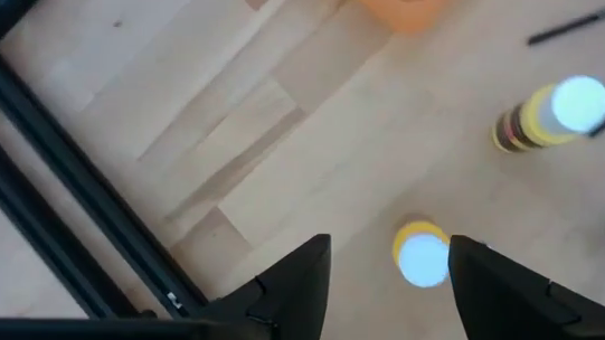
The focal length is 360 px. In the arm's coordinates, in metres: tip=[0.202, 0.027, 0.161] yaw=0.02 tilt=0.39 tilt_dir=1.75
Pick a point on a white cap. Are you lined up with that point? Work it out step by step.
White cap: pixel (425, 249)
Spot straight below the gripper: (384, 220)
Gap right in the image ≈ 0.020 m
Gap up in the image ≈ -0.010 m
Image right, in the arm's axes = (cos(yaw), sin(yaw)) = (cos(0.02), sin(0.02)) = (1.000, 0.020)
Image up, in the arm's axes = (-sin(yaw), cos(yaw)) = (-0.020, 1.000)
Move = gap right × image right + gap up × image up = 0.020 × (1.000, 0.020) + (-0.010) × (-0.020, 1.000) = (0.020, -0.010) m
Goal = tip + move = (0.202, 0.027) + (0.020, -0.010) = (0.222, 0.017) m
Length of the move = √(0.020² + (-0.010)²) = 0.022 m
Lined up (within 0.02 m)? 0.022 ≥ 0.02, so no
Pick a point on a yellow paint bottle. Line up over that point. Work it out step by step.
Yellow paint bottle: pixel (567, 109)
Spot straight below the gripper: (384, 220)
Gap right in the image ≈ 0.088 m
Gap up in the image ≈ 0.059 m
Image right, in the arm's axes = (cos(yaw), sin(yaw)) = (cos(0.02), sin(0.02)) = (1.000, 0.020)
Image up, in the arm's axes = (-sin(yaw), cos(yaw)) = (-0.020, 1.000)
Move = gap right × image right + gap up × image up = 0.088 × (1.000, 0.020) + 0.059 × (-0.020, 1.000) = (0.087, 0.061) m
Goal = tip + move = (0.202, 0.027) + (0.087, 0.061) = (0.289, 0.088) m
Length of the move = √(0.087² + 0.061²) = 0.106 m
Lined up before the move (within 0.02 m)? 0.106 ≥ 0.02, so no
